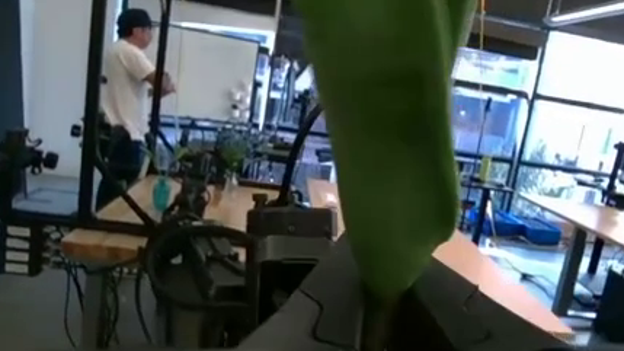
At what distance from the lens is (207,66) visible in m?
4.08

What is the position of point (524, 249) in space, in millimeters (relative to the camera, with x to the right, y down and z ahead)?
(2106, 734, 4574)

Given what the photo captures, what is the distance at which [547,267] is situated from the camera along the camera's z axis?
414.0 cm

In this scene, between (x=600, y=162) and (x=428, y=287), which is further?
(x=600, y=162)

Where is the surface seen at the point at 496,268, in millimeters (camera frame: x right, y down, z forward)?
(710, 357, 1778)

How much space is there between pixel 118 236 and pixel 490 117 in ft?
13.73

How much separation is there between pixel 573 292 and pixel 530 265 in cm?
87.6

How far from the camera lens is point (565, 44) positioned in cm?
471.5

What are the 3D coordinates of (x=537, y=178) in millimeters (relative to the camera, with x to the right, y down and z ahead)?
(2365, 30, 4830)

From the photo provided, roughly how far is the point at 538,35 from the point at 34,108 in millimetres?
4867

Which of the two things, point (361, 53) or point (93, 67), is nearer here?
point (361, 53)

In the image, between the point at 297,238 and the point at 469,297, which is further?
the point at 297,238

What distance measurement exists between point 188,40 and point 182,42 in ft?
0.18

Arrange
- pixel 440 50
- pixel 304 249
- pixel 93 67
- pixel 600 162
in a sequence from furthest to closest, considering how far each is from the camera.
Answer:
pixel 600 162
pixel 93 67
pixel 304 249
pixel 440 50

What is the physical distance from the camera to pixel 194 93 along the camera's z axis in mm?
4087

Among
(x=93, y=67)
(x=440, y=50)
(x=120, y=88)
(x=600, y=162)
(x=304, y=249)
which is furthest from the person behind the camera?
(x=600, y=162)

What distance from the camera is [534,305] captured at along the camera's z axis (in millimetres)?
1479

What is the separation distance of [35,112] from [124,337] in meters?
2.84

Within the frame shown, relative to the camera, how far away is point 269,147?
2.76 m

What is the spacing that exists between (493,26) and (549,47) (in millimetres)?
615

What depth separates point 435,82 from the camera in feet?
0.23

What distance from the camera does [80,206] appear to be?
5.378ft

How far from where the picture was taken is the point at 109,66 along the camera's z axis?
2702 millimetres
